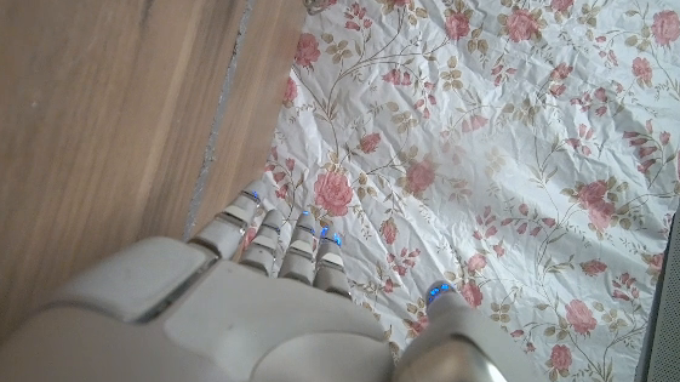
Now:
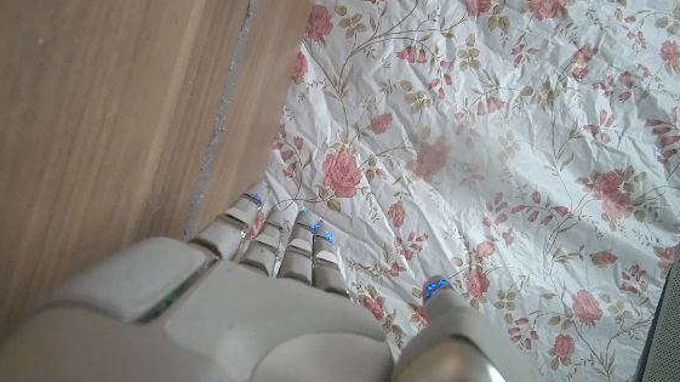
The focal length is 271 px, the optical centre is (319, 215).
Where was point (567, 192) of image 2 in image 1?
[554, 203]
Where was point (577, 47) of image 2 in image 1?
[553, 66]
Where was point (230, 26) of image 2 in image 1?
[217, 64]
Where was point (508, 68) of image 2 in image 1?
[489, 87]
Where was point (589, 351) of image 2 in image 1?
[586, 360]
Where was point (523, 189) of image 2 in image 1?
[510, 202]
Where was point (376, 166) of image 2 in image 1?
[366, 184]
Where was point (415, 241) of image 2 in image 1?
[407, 257]
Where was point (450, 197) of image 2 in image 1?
[440, 212]
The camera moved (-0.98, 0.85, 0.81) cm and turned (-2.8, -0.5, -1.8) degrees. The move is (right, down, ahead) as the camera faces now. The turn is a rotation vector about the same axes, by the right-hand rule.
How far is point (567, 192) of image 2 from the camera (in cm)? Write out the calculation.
Match in image 1: (554, 203)
Lens distortion: small
Without the rotation = (554, 203) rotated by (2.8, 0.5, 1.8) degrees = (559, 197)
Shift in x = 559 - 567 = -8 px, too small to triangulate
Estimated depth ≈ 52.6 cm
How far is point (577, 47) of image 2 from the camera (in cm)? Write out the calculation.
Match in image 1: (553, 66)
Lens distortion: small, but non-square pixels can throw off triangulation
Estimated depth ≈ 49.7 cm
